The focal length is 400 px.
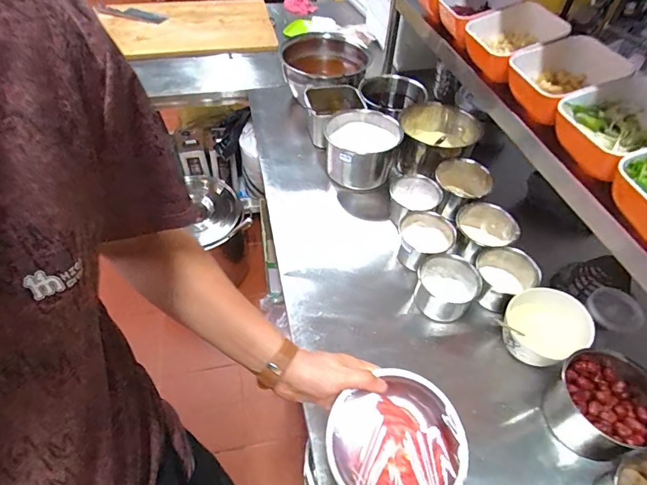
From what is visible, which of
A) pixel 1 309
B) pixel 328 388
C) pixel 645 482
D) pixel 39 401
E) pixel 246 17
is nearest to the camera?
pixel 1 309

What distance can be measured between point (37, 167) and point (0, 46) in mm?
59

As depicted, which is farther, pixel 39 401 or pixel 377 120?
pixel 377 120

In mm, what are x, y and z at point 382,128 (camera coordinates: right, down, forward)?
(156, -300, 1064)

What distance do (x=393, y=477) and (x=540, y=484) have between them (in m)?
0.303

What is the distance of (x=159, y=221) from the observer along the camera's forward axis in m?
0.400

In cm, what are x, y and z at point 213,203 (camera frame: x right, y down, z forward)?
(-45.5, -16.2, 166.2)

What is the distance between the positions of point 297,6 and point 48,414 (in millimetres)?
2059

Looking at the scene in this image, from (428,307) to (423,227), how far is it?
0.210m

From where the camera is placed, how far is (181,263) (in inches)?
19.03

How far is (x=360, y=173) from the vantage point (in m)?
1.023

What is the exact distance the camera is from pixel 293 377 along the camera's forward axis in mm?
491

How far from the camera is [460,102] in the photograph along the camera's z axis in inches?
44.72

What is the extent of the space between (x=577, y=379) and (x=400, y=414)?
0.364 m

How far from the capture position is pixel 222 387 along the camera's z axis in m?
1.498

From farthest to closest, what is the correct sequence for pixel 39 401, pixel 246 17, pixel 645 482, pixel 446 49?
pixel 246 17, pixel 446 49, pixel 645 482, pixel 39 401

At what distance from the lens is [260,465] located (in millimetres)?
1337

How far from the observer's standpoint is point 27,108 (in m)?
0.205

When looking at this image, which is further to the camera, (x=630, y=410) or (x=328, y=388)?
(x=630, y=410)

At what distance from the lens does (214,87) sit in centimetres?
156.3

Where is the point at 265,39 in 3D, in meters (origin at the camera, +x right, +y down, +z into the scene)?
(-0.237, -0.835, 1.652)

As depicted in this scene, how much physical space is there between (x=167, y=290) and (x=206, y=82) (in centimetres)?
134.5

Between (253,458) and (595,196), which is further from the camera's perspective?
(253,458)
